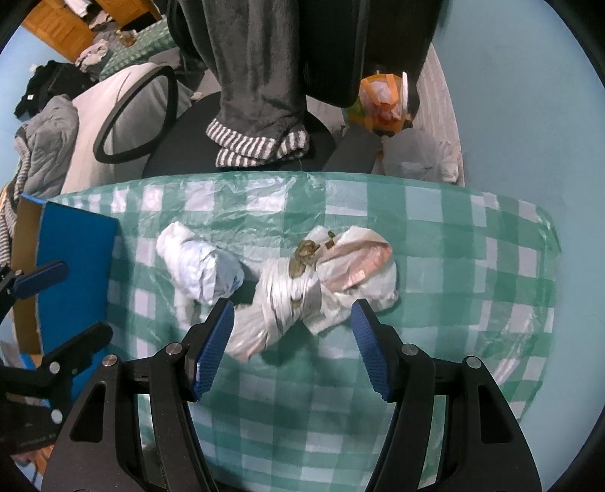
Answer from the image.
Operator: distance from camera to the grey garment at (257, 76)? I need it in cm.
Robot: 35.3 cm
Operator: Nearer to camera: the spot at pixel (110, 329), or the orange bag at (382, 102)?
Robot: The spot at pixel (110, 329)
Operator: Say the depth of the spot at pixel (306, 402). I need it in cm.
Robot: 17.8 cm
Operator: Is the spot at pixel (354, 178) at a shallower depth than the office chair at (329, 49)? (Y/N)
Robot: Y
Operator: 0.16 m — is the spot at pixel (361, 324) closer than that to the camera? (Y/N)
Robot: Y
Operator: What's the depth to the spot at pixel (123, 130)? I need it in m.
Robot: 0.697 m
